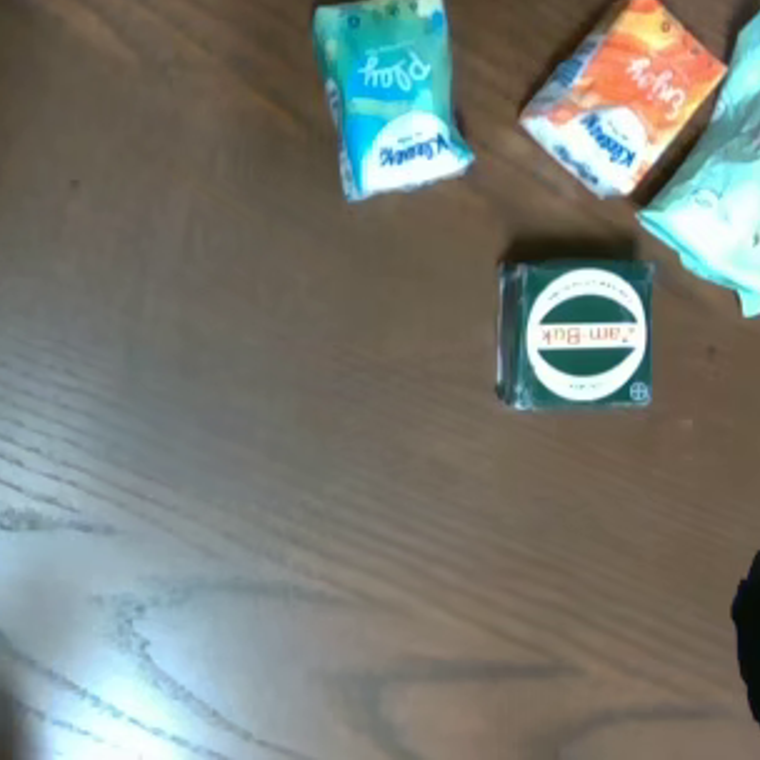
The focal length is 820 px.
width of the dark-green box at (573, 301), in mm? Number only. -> 65
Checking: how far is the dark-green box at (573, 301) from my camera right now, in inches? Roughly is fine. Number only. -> 13
